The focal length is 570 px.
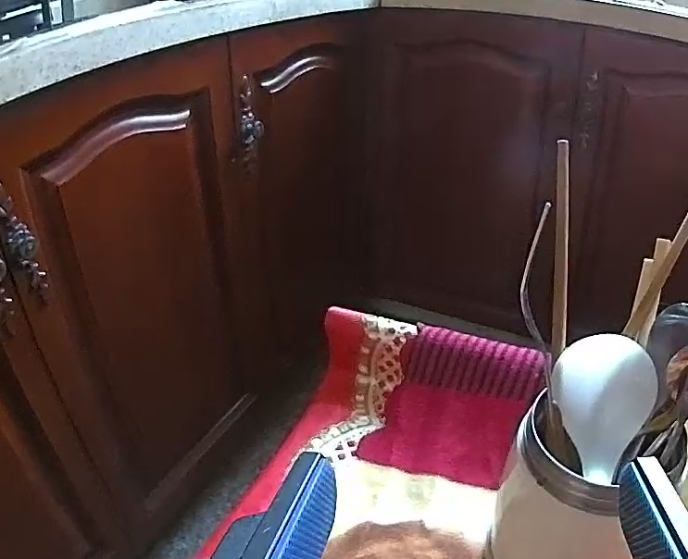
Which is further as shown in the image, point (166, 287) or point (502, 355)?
point (166, 287)

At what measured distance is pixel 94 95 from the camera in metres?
0.597

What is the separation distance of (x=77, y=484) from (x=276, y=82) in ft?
2.129

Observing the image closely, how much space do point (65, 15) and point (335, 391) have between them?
2.470 feet

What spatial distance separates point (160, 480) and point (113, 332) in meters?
0.273

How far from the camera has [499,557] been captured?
0.282 m

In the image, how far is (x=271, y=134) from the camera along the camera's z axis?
2.943 ft

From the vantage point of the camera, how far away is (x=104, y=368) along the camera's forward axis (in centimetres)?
70.5

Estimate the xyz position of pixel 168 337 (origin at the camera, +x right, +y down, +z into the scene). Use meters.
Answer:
(-0.256, 0.078, 0.802)

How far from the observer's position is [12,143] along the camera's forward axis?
1.711 ft

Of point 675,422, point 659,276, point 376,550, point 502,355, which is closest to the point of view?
point 675,422

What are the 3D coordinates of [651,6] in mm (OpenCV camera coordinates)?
(470, -464, 762)

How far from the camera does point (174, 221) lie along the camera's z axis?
0.764m

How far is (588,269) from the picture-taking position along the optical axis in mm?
1029

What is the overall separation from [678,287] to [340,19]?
0.795m

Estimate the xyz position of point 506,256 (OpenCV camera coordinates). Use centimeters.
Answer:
(32.4, -4.8, 111.6)

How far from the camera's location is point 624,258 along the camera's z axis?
38.38 inches

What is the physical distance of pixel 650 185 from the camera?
2.900 ft

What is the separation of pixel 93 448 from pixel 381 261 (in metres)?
0.775

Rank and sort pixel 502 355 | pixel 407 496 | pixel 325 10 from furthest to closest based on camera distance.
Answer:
pixel 325 10 > pixel 502 355 > pixel 407 496

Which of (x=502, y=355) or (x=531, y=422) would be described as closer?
(x=531, y=422)

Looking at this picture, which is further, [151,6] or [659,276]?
[151,6]

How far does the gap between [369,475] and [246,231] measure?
0.590 m
